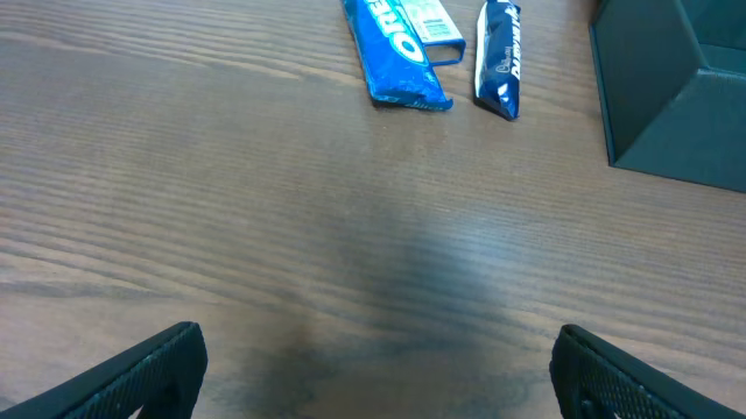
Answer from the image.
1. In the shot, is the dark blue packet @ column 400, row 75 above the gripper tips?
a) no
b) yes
b
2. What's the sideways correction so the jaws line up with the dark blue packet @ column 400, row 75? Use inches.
Right 0.7 in
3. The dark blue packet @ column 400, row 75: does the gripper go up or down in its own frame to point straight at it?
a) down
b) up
b
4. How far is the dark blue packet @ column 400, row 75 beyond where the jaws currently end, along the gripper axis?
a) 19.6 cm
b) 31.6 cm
a
